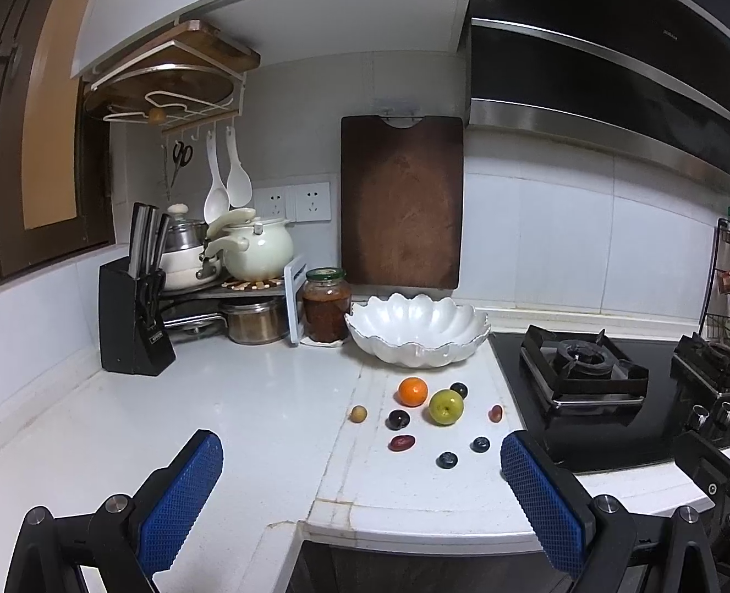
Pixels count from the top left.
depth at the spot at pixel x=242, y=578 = 21.0cm
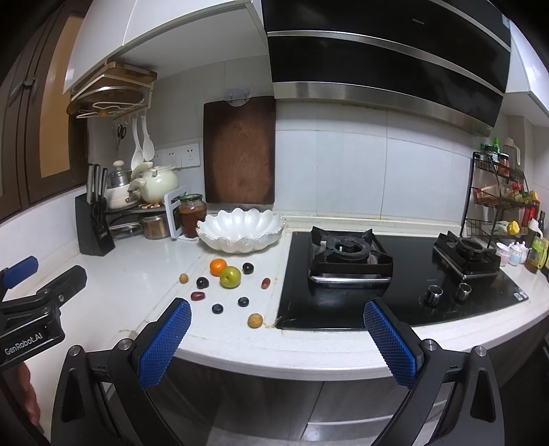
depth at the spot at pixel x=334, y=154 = 68.9cm
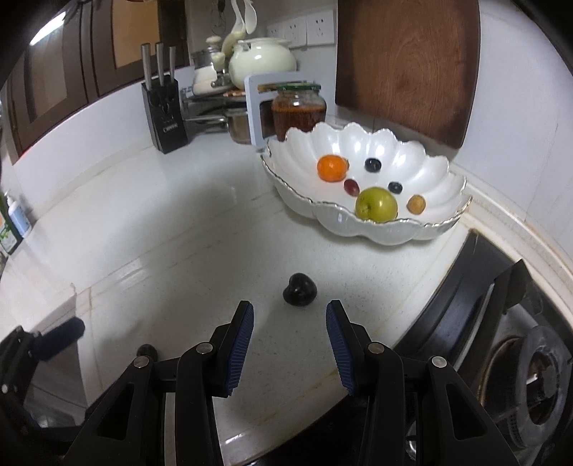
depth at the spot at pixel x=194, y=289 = 20.8cm
